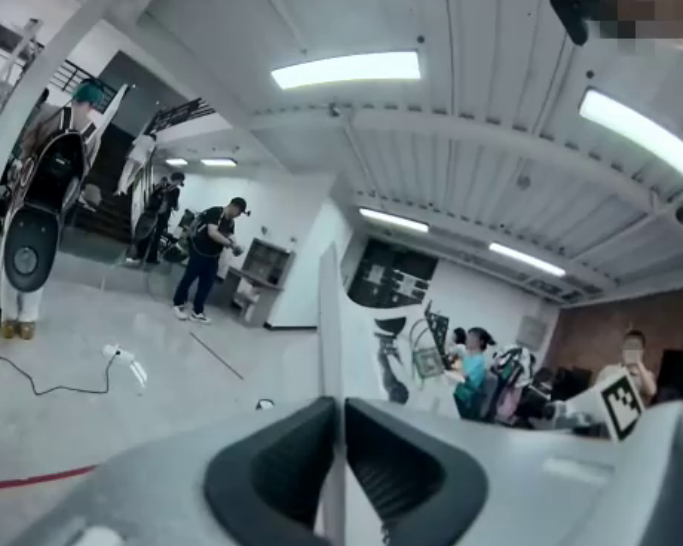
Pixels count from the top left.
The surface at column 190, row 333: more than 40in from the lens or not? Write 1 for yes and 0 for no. 1
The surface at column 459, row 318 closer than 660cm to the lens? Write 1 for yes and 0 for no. 1
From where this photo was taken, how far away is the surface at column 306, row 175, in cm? Roughly 381.1cm from the viewpoint.
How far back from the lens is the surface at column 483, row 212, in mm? About 3058mm.
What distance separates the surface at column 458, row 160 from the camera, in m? Looks like 2.324m.
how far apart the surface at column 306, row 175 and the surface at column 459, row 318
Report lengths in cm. It comes to 402.4cm.
